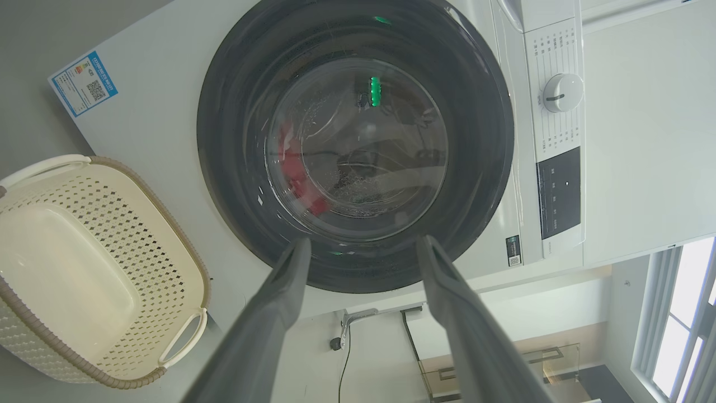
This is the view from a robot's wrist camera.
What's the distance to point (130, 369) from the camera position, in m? That's 0.34 m.
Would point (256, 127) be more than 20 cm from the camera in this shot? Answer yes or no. Yes
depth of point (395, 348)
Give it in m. Close to 2.28 m.
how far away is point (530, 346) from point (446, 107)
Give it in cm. Around 368 cm.
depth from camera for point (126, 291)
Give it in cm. Approximately 45 cm.
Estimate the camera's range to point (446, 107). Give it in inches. Point (446, 107) sits about 16 in away.
